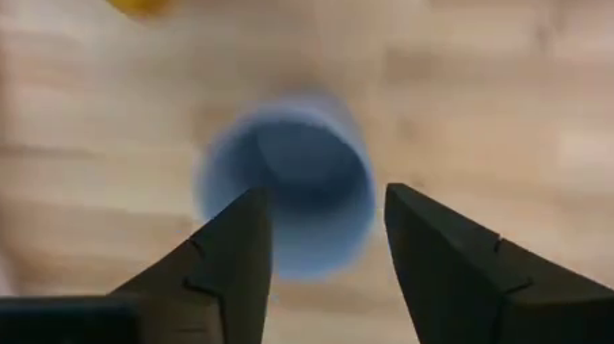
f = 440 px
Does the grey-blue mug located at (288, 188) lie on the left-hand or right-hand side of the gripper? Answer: left
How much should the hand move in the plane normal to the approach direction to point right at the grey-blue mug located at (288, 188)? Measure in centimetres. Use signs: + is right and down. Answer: [-1.8, 7.9]
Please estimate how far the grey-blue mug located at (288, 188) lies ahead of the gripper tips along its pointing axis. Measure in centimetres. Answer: 15.4
